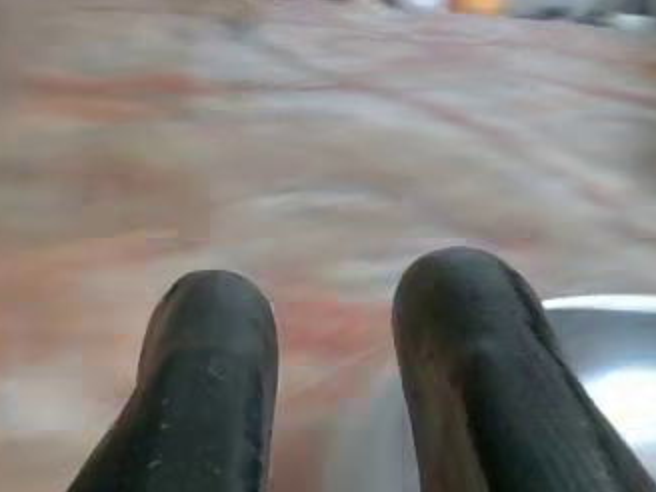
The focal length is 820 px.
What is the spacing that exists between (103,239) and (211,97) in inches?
7.94

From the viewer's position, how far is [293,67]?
0.57 metres

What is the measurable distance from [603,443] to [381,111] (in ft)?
1.45

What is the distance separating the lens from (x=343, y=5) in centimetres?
82.0

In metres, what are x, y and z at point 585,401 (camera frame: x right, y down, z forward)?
(0.023, 0.014, 0.073)

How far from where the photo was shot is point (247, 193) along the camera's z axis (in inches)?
14.06

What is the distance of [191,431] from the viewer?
68 millimetres

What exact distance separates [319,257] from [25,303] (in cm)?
10.9

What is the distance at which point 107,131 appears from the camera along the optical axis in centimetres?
41.0

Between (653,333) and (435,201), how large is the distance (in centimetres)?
16.5

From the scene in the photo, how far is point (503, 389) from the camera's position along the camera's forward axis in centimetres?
7.2

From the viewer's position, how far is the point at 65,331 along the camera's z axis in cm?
24.3

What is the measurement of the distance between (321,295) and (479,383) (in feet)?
0.68

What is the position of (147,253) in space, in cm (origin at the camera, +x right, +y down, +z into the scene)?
(-6.6, 0.3, 29.4)

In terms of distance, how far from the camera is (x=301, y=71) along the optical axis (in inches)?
22.28

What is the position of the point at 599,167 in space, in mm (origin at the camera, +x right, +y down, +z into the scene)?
(147, -43, 451)

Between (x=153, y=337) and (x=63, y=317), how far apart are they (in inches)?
6.67

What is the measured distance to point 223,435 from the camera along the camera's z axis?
0.07 m
